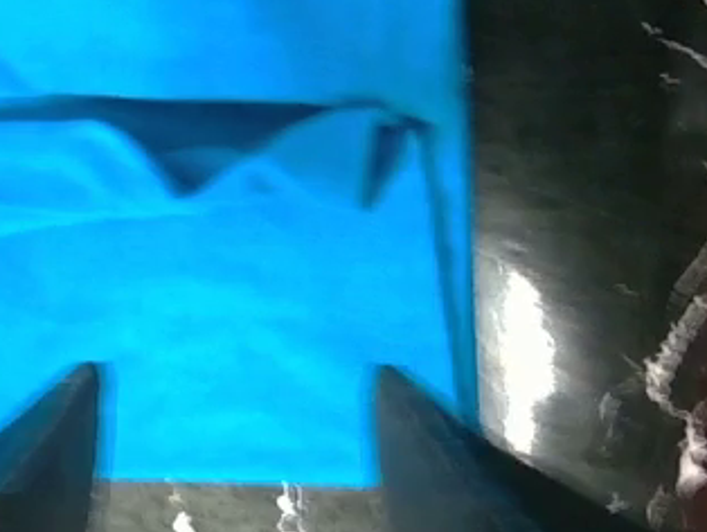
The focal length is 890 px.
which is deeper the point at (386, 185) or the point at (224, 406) The point at (224, 406), by depth.
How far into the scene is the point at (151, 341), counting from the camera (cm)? Approximately 23.4 cm.
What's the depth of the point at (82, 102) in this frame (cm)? It's 20.9 cm away.
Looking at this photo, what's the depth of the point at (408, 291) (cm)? Close to 21.3 cm.
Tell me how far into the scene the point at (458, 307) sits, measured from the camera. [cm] Depth: 21.5 cm.
